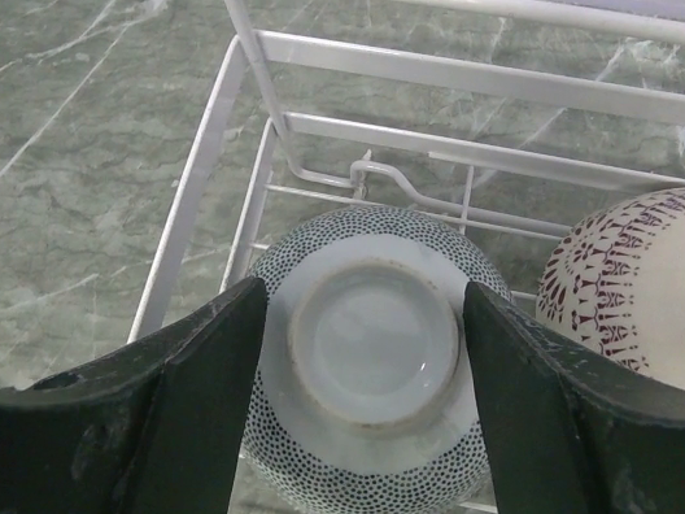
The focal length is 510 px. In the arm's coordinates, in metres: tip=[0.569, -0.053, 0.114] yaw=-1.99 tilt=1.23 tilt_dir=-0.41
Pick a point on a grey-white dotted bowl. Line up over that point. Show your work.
Grey-white dotted bowl: at (319, 474)
Spot straight below the gripper: (373, 295)
Error right in the picture ~ -0.014 m
Error up in the picture ~ -0.049 m
Picture right, in the arm's axes = (cos(yaw), sin(yaw)) = (cos(-1.99), sin(-1.99)) = (-0.407, -0.913)
Picture up, in the arm's axes = (-sin(yaw), cos(yaw)) = (0.913, -0.407)
Move = error right * picture right + error up * picture up = -0.014 * (-0.407, -0.913) + (-0.049) * (0.913, -0.407) = (-0.039, 0.033) m
Goal = tip + move = (0.569, -0.053) + (-0.039, 0.033) = (0.530, -0.020) m
Length of the move = sqrt((-0.039)**2 + 0.033**2) = 0.051 m
Lined up before moving (within 0.02 m)? 0.051 >= 0.02, so no
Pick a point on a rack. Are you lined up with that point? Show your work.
Rack: at (256, 47)
Spot straight below the gripper: (373, 295)
Error right in the picture ~ -0.038 m
Error up in the picture ~ 0.080 m
Picture right, in the arm's axes = (cos(yaw), sin(yaw)) = (cos(-1.99), sin(-1.99)) = (-0.407, -0.913)
Picture up, in the arm's axes = (-sin(yaw), cos(yaw)) = (0.913, -0.407)
Move = error right * picture right + error up * picture up = -0.038 * (-0.407, -0.913) + 0.080 * (0.913, -0.407) = (0.089, 0.002) m
Goal = tip + move = (0.569, -0.053) + (0.089, 0.002) = (0.658, -0.051) m
Length of the move = sqrt(0.089**2 + 0.002**2) = 0.089 m
Lined up (within 0.02 m)? 0.089 >= 0.02, so no
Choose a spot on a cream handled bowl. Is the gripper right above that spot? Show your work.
Cream handled bowl: at (664, 281)
Spot straight below the gripper: (373, 295)
Error right in the picture ~ 0.088 m
Error up in the picture ~ 0.005 m
Picture right, in the arm's axes = (cos(yaw), sin(yaw)) = (cos(-1.99), sin(-1.99)) = (-0.407, -0.913)
Picture up, in the arm's axes = (-sin(yaw), cos(yaw)) = (0.913, -0.407)
Move = error right * picture right + error up * picture up = 0.088 * (-0.407, -0.913) + 0.005 * (0.913, -0.407) = (-0.031, -0.082) m
Goal = tip + move = (0.569, -0.053) + (-0.031, -0.082) = (0.538, -0.135) m
Length of the move = sqrt((-0.031)**2 + (-0.082)**2) = 0.088 m
Lined up (within 0.02 m)? 0.088 >= 0.02, so no
